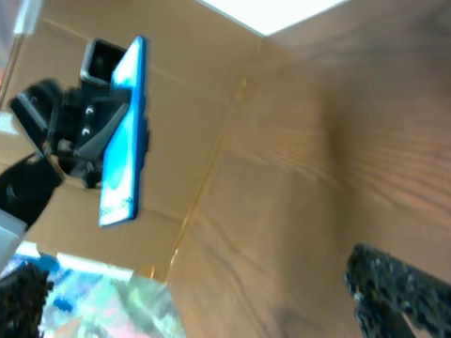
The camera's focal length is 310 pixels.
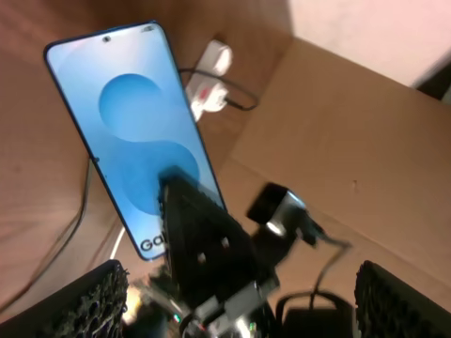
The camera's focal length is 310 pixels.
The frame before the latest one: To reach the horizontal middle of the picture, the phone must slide right.
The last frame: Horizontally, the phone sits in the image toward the left.
